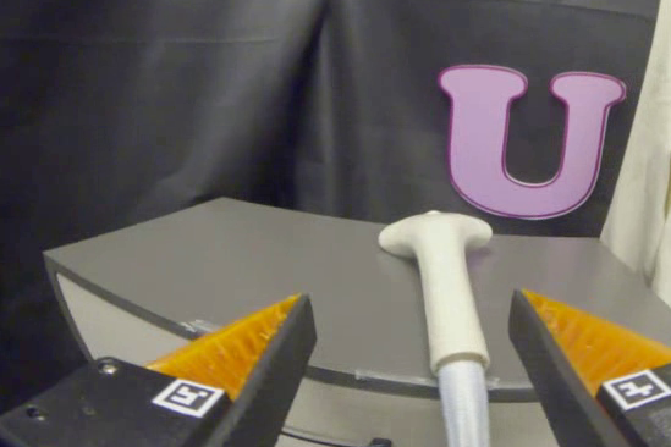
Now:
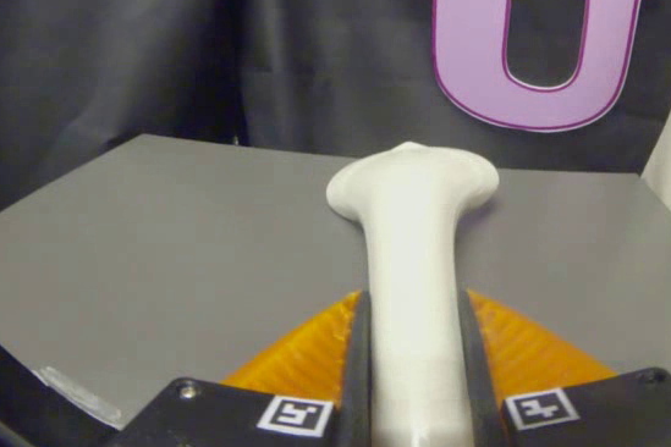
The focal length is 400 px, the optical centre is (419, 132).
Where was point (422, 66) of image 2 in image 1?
[439, 168]
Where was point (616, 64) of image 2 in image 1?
[589, 164]
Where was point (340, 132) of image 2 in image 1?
[372, 215]
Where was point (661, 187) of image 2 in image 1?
[611, 242]
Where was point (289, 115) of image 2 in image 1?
[334, 199]
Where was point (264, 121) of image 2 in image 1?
[314, 202]
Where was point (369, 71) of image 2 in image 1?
[397, 168]
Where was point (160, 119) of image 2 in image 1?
[236, 189]
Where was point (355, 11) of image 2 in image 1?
[389, 120]
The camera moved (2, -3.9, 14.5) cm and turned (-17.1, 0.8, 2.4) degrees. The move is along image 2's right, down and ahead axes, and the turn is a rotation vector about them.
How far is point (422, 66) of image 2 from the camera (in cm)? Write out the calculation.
In image 1: (439, 168)
Lens distortion: too large to triangulate
Estimated depth ≈ 54.6 cm
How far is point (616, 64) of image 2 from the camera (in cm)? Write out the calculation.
In image 1: (589, 164)
Lens distortion: too large to triangulate
Estimated depth ≈ 46.1 cm
